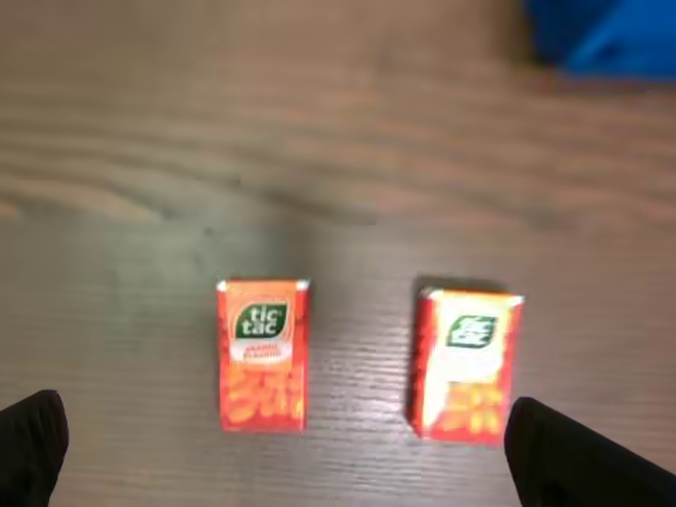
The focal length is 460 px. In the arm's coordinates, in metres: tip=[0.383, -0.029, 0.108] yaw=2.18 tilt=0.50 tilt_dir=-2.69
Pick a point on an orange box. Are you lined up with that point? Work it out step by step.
Orange box: at (262, 304)
Spot straight below the gripper: (272, 347)
Gap right in the picture ≈ -0.005 m
Gap up in the picture ≈ 0.018 m
Picture right, in the arm's axes = (cos(yaw), sin(yaw)) = (cos(2.18), sin(2.18)) = (-0.572, 0.820)
Picture up, in the arm's axes = (-sin(yaw), cos(yaw)) = (-0.820, -0.572)
Move = gap right * picture right + gap up * picture up = -0.005 * (-0.572, 0.820) + 0.018 * (-0.820, -0.572) = (-0.012, -0.014) m
New position = tip + move = (0.383, -0.029) + (-0.012, -0.014) = (0.371, -0.043) m
Length of the move = sqrt((-0.012)^2 + (-0.014)^2) = 0.018 m
Lined up (within 0.02 m)? 0.018 < 0.02, so yes
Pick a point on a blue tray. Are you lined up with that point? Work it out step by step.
Blue tray: at (641, 40)
Spot straight below the gripper: (272, 347)
Gap right in the picture ≈ 0.131 m
Gap up in the picture ≈ 0.116 m
Picture right, in the arm's axes = (cos(yaw), sin(yaw)) = (cos(2.18), sin(2.18)) = (-0.572, 0.820)
Picture up, in the arm's axes = (-sin(yaw), cos(yaw)) = (-0.820, -0.572)
Move = gap right * picture right + gap up * picture up = 0.131 * (-0.572, 0.820) + 0.116 * (-0.820, -0.572) = (-0.170, 0.041) m
New position = tip + move = (0.383, -0.029) + (-0.170, 0.041) = (0.213, 0.012) m
Length of the move = sqrt((-0.170)^2 + 0.041^2) = 0.175 m
Lined up (within 0.02 m)? 0.175 >= 0.02, so no
